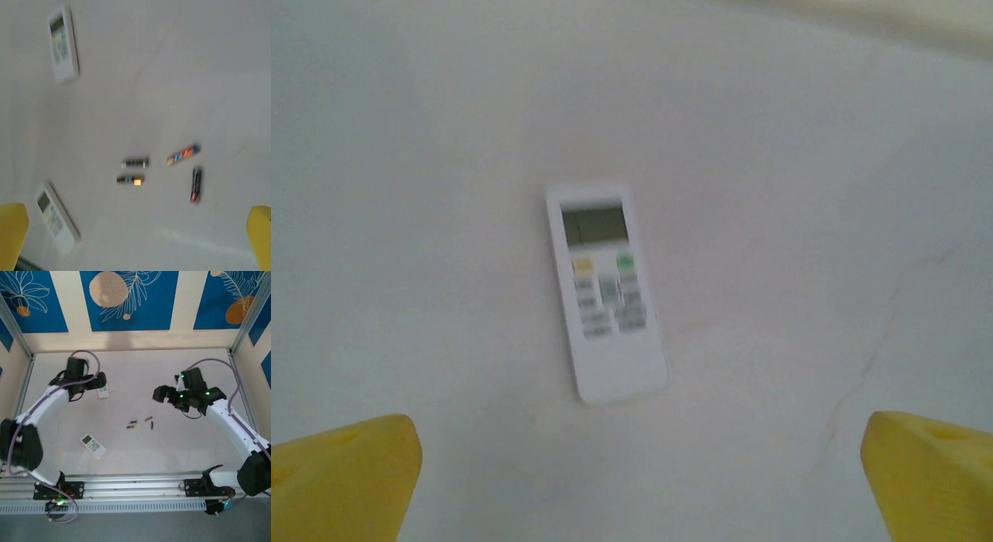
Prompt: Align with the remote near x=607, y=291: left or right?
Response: Left

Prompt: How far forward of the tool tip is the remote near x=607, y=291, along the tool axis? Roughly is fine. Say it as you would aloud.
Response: Seventeen centimetres

